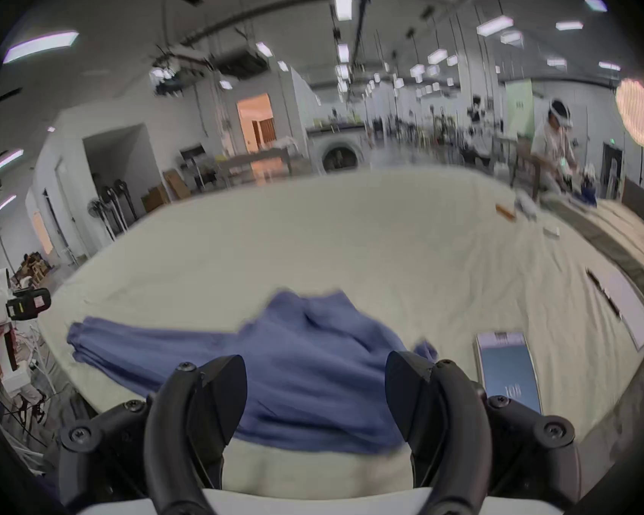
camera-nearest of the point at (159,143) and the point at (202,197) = point at (202,197)
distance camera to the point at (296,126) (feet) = 19.8
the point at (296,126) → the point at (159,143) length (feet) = 13.6
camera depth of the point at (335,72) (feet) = 18.5
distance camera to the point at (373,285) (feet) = 1.1
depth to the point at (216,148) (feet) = 18.7
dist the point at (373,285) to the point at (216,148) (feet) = 23.8
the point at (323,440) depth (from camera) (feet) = 0.5
